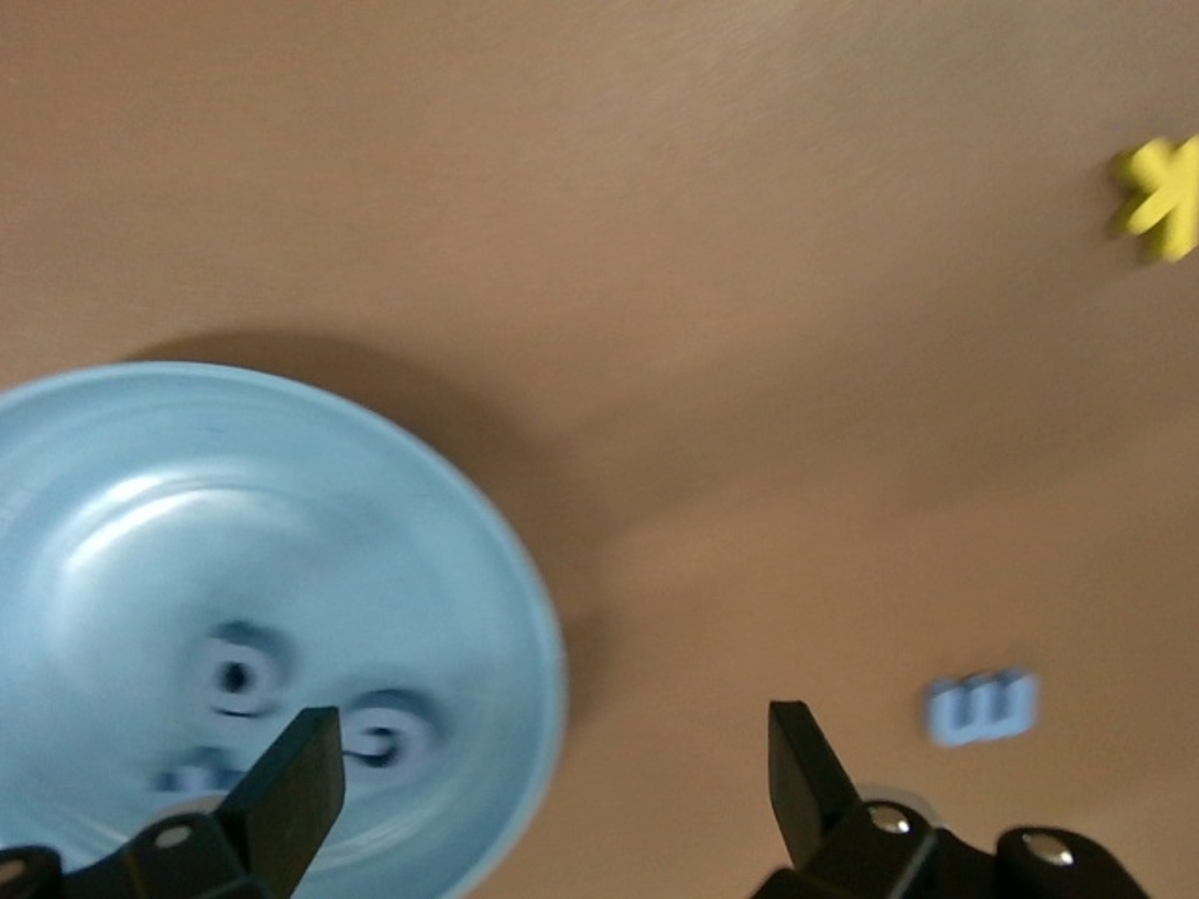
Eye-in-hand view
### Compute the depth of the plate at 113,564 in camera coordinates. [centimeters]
Roughly 21.4 cm

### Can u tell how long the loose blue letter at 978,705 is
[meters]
Roughly 0.041 m

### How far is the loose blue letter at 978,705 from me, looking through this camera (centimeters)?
Roughly 26.0 cm

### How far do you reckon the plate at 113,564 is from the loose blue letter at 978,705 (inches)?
Roughly 11.5 in

